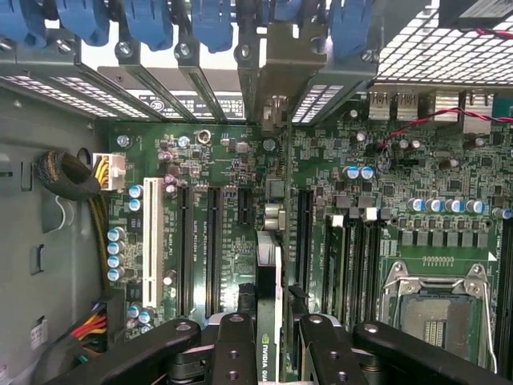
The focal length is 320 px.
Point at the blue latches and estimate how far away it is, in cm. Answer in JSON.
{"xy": [153, 20], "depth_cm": 9.3}
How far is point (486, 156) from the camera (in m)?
0.216
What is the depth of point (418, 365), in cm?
8.1
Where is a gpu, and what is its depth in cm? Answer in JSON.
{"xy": [268, 305], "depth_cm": 13.5}
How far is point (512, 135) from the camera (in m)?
0.215
